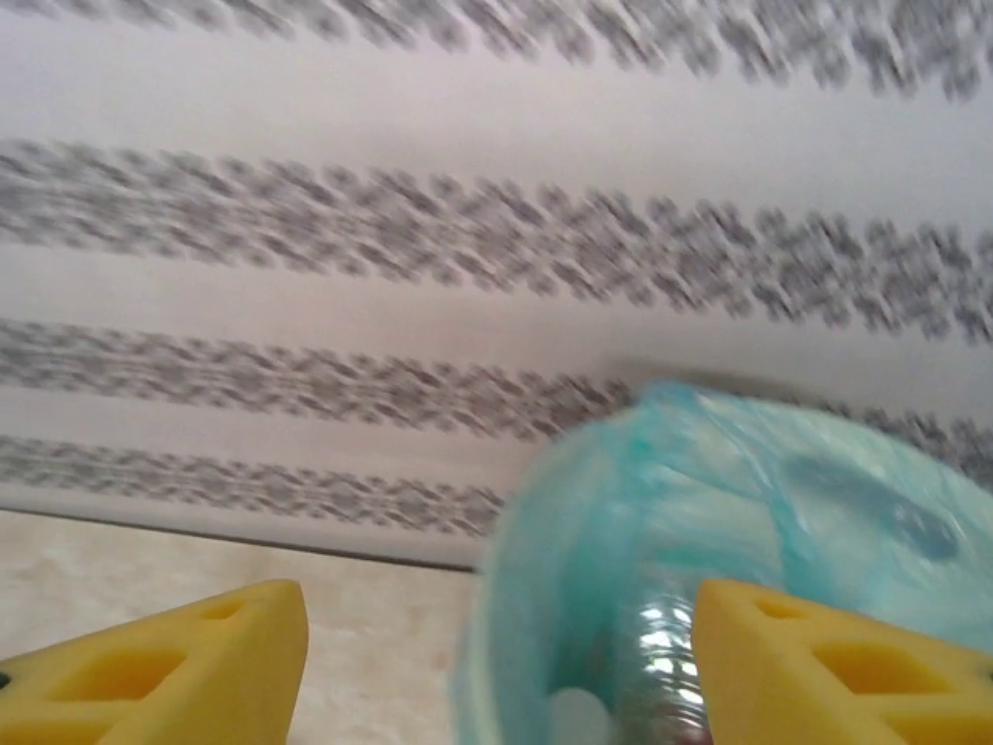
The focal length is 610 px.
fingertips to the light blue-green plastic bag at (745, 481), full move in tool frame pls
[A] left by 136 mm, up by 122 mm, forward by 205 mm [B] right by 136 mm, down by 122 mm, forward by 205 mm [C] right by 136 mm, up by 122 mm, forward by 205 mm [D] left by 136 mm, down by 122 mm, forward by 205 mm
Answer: B
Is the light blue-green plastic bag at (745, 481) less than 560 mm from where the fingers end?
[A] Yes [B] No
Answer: A
